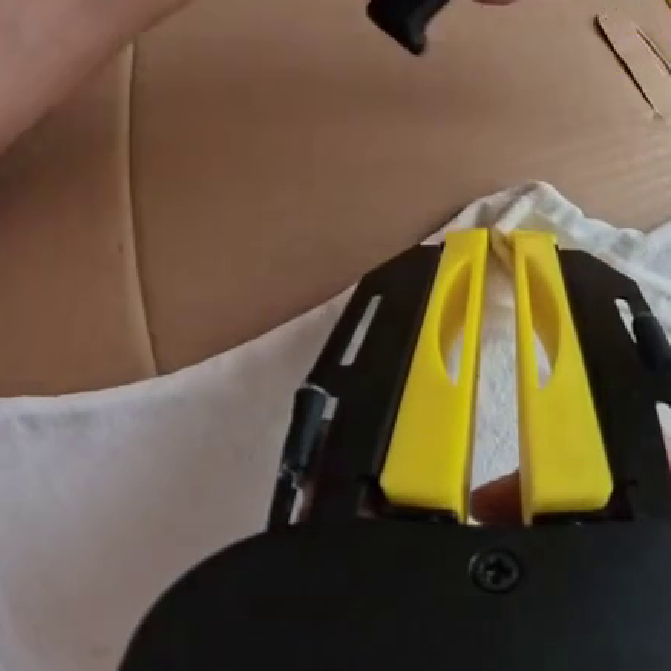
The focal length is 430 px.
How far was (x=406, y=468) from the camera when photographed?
0.070 meters

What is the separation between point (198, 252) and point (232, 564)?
0.246 metres

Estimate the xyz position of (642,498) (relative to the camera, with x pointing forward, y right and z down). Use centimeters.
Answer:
(5.3, 4.4, 2.7)

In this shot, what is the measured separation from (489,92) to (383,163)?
108 mm

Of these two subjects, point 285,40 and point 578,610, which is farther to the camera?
point 285,40

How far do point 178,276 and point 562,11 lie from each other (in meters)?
0.406

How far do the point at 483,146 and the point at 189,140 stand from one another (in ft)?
0.715

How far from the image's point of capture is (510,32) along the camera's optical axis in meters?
0.291

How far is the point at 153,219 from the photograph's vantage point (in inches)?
11.47

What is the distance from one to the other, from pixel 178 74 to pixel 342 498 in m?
0.369

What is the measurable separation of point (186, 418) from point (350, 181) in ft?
0.588

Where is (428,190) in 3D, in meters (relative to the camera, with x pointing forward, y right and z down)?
(0.268, 0.058, -0.094)

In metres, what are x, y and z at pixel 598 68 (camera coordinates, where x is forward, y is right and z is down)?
(0.276, 0.217, -0.232)

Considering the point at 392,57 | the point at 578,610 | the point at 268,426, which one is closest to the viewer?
the point at 578,610

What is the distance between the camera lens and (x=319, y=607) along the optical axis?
0.172 ft

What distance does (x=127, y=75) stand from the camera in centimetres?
32.8

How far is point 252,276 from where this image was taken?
0.270 m

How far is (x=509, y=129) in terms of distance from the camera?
273mm

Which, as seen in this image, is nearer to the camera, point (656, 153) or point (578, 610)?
point (578, 610)

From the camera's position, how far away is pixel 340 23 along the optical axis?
0.310 metres

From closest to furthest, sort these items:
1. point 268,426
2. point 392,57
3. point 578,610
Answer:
1. point 578,610
2. point 268,426
3. point 392,57

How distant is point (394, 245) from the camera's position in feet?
0.856
